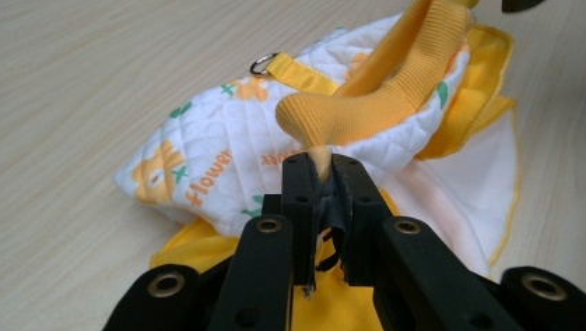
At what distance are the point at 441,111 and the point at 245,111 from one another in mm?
84

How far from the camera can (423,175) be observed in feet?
0.63

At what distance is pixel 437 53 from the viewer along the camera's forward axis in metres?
0.12

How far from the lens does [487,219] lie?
0.18 meters

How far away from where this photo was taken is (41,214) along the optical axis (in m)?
0.16

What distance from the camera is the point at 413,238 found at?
0.07 m

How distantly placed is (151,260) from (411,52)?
15.1cm

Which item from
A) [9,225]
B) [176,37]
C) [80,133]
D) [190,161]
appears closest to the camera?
[190,161]

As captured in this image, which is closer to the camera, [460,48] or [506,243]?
[460,48]

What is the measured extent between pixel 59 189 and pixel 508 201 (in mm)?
263

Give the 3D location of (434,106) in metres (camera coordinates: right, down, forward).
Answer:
(0.053, -0.022, 0.113)

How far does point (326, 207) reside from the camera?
8.7 cm

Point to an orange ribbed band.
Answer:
(388, 87)

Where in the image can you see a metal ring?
(260,62)

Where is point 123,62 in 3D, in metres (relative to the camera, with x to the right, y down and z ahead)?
(-0.128, -0.079, 0.229)

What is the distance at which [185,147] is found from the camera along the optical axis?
4.90 inches

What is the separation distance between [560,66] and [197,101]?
0.31 meters

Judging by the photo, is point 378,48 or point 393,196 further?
point 393,196

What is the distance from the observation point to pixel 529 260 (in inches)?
6.55
